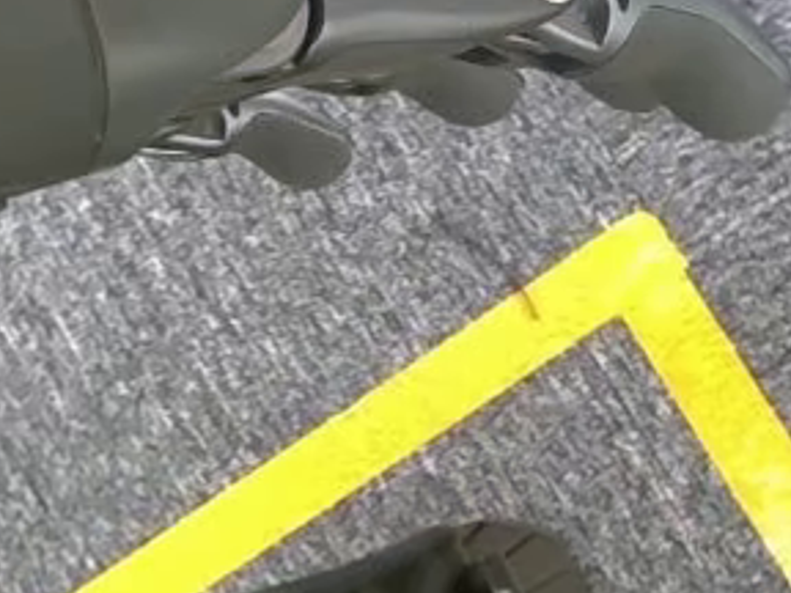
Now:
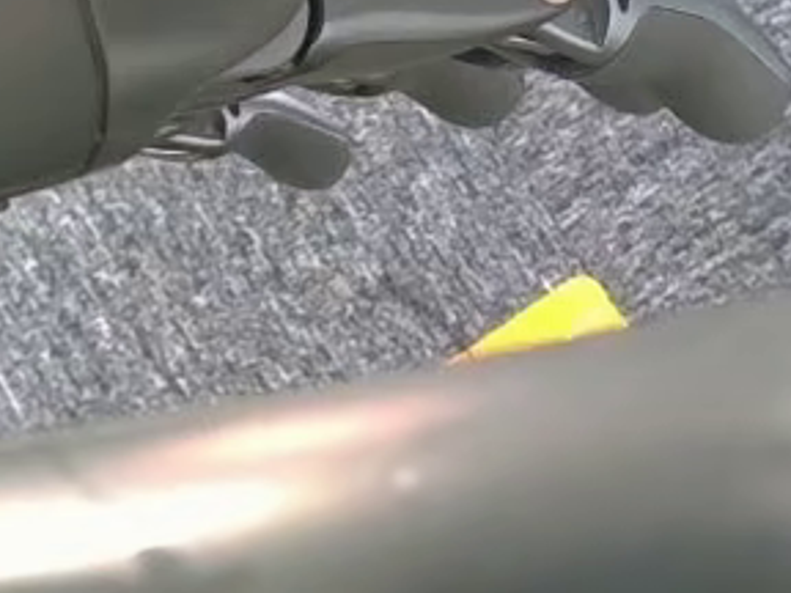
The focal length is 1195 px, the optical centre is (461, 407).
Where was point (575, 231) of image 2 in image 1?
[633, 166]
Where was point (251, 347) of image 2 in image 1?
[303, 287]
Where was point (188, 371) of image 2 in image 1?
[241, 312]
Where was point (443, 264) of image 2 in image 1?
[497, 201]
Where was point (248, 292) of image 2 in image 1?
[300, 231]
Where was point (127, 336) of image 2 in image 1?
[181, 276]
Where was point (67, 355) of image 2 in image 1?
[122, 296]
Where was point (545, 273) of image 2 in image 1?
[601, 209]
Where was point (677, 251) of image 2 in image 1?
[739, 185]
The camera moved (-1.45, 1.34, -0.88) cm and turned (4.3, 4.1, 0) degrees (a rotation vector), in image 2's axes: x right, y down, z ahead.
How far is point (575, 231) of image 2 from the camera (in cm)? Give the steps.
Same point in image 1: (633, 166)
Lens distortion: small
Without the rotation = (633, 166) rotated by (-4.3, -4.1, 0) degrees = (545, 260)
Shift in x = 545 − 575 = -30 px
Pixels from centre = 545 − 461 = 84 px
Depth = (focal length × move right − pixels from centre × move ahead) / shift = (1195 × (-1.45) − 84 × (-0.88)) / (-30) = (-1732.75 − (-73.92)) / (-30) = -1658.83 / (-30) = 55.3 cm
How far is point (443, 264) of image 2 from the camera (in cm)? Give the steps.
Same point in image 1: (497, 201)
Lens distortion: small
Without the rotation = (497, 201) rotated by (-4.3, -4.1, 0) degrees = (411, 292)
Shift in x = 411 − 443 = -32 px
Pixels from centre = 411 − 461 = -50 px
Depth = (focal length × move right − pixels from centre × move ahead) / shift = (1195 × (-1.45) − (-50) × (-0.88)) / (-32) = (-1732.75 − 44) / (-32) = -1776.75 / (-32) = 55.5 cm
